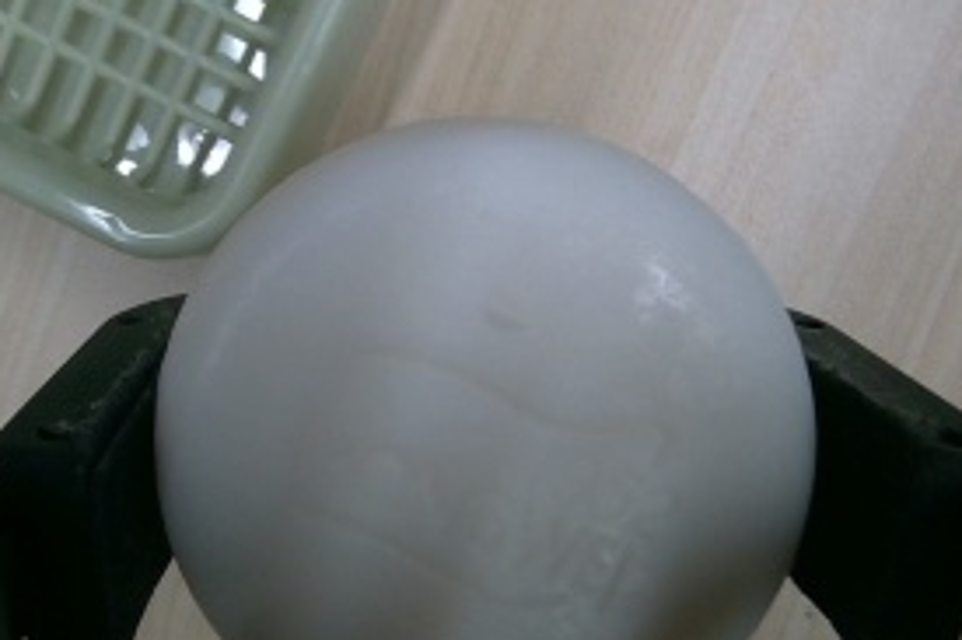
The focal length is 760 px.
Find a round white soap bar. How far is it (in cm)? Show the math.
Location: (487, 435)
Edge pixels: (159, 419), (809, 419)
Apparent size = 809 - 159 = 650 px
Physical size ≈ 6.3 cm
Distance = focal length × physical size / apparent size = 760 × 6.3 / 650 = 7.4 cm
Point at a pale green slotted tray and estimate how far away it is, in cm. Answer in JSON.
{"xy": [96, 33], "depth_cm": 14.7}
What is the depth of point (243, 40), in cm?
14.5
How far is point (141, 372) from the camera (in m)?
0.079
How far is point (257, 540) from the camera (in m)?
0.073
